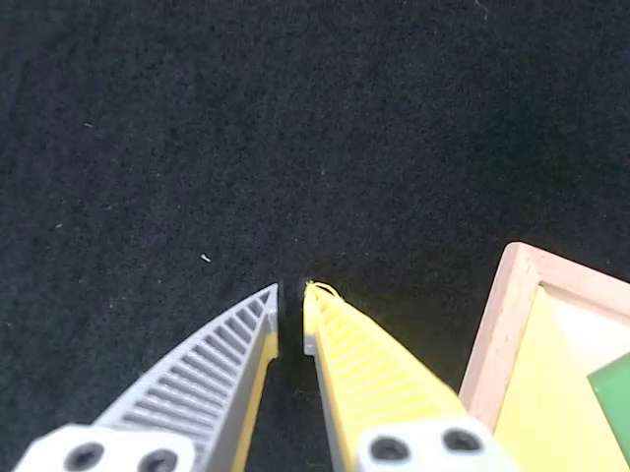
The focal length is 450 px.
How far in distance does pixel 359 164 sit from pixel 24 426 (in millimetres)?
129

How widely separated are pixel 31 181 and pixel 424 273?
126 mm

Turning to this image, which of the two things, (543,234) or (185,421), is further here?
(543,234)

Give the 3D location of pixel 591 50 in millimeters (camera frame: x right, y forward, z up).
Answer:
(101, 158, 63)

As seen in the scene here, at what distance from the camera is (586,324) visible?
0.14 meters

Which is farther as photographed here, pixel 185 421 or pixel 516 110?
pixel 516 110

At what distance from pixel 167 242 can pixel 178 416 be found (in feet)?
0.23

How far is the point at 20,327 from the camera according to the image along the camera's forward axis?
0.439 feet

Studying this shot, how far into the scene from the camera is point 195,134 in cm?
14.3

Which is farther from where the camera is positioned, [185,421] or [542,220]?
[542,220]

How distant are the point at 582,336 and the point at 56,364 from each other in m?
0.16

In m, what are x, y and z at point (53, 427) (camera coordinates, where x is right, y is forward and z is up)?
(-0.074, 0.132, -0.058)

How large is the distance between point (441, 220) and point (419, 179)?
1.5 cm

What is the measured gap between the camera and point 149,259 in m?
0.14

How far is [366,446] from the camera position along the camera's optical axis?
7.3 cm

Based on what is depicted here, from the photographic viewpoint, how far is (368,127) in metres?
0.15

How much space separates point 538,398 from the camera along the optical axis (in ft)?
0.45

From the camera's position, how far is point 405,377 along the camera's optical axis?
0.10m

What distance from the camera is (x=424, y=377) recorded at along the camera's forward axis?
9.4 cm

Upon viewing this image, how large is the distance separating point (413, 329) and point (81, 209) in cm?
11.0

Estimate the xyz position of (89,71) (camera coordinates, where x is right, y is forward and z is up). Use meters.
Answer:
(-0.068, 0.142, 0.050)
